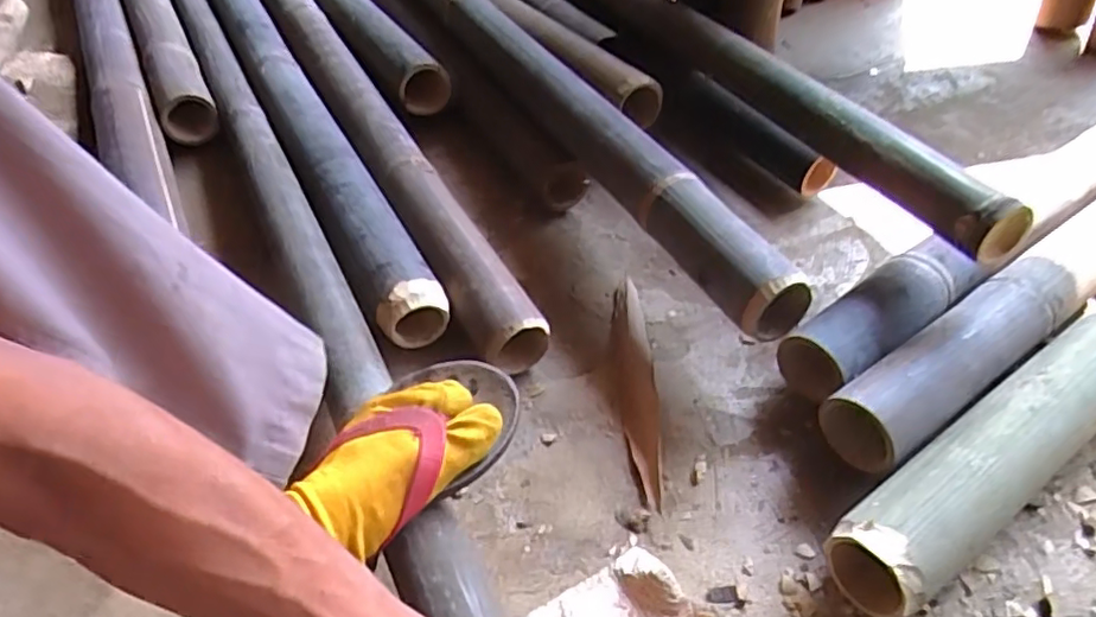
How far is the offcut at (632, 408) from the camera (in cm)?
65.5
